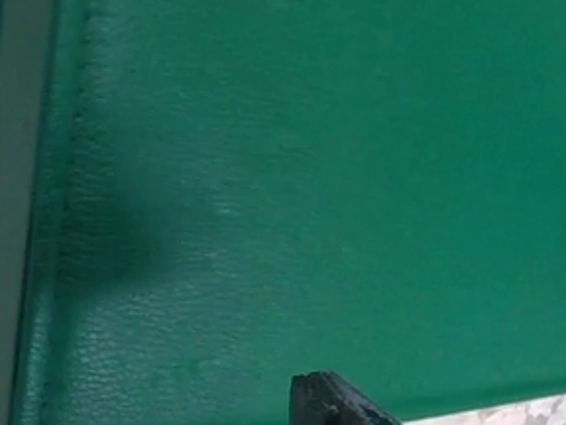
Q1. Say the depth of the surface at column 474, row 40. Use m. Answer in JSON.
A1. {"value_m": 0.204}

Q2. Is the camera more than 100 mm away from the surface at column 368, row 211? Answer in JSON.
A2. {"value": true}

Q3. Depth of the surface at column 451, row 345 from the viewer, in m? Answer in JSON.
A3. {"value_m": 0.233}

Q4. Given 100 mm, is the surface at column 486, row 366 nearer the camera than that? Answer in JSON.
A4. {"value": false}

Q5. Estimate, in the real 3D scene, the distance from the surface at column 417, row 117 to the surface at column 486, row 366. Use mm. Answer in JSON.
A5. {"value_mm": 84}

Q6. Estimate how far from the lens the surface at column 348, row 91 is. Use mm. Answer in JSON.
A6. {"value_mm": 185}

